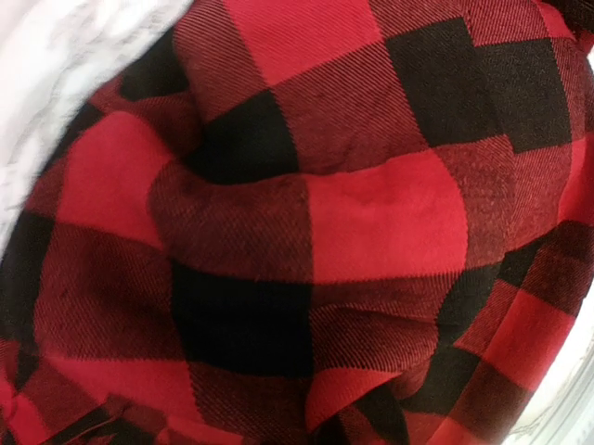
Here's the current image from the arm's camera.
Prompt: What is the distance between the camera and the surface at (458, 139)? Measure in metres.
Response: 0.088m

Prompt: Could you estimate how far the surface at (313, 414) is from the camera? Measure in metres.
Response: 0.070m

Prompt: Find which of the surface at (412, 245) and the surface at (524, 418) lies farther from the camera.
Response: the surface at (524, 418)

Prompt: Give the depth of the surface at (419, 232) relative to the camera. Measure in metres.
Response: 0.083m

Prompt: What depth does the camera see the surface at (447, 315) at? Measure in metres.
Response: 0.086m

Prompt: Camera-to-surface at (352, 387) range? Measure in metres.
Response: 0.074m

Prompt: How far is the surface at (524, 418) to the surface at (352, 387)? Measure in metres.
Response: 0.187m

